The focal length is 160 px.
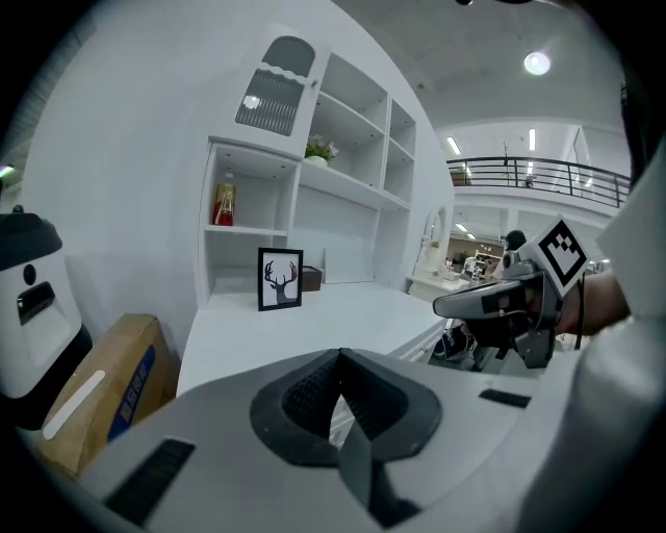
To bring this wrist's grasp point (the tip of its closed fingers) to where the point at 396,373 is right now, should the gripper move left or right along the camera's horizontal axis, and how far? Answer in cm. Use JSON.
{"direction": "right", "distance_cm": 2.3}

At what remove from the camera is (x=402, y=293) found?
918 millimetres

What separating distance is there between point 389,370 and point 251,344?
1.149 ft

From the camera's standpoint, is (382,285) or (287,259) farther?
(382,285)

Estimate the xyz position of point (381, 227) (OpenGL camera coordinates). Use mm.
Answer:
(314, 283, -1054)

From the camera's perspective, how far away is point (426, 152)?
3.896 ft

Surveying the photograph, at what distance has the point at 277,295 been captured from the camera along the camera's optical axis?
19.70 inches

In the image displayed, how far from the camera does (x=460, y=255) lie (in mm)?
4115

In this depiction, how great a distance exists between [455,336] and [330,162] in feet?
6.251

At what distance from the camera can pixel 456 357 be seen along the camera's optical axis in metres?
1.283

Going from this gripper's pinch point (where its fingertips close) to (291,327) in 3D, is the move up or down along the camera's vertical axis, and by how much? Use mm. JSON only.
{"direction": "down", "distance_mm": 113}

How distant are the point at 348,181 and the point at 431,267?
4.526 feet

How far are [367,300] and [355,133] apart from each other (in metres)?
0.851

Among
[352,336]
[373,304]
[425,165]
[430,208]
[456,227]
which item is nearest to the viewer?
[352,336]

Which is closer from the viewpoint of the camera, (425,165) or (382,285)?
(382,285)

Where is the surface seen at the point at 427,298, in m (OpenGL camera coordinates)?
(0.929, -0.311, -1.466)

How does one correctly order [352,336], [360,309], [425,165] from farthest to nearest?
[425,165], [360,309], [352,336]

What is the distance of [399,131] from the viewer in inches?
33.54

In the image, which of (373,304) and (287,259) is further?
(373,304)

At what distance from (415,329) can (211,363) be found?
0.578m

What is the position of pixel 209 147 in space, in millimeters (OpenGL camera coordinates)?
(-352, 336, -301)

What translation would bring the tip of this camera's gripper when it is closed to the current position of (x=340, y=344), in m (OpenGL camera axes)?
(0.003, -0.139, -0.264)

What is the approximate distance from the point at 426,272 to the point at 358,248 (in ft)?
3.264

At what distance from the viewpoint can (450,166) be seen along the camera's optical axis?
3.493 m

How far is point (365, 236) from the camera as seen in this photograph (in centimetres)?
104.4

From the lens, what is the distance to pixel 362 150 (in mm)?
761

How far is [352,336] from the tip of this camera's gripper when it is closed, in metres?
0.333
